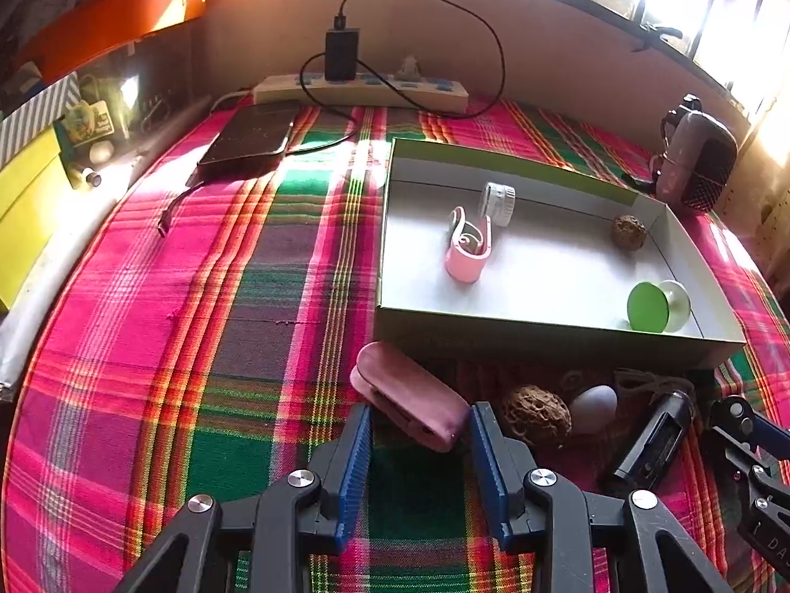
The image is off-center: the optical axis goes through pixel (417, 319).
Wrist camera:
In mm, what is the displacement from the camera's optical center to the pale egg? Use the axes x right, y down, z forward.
(73, 31, 126)

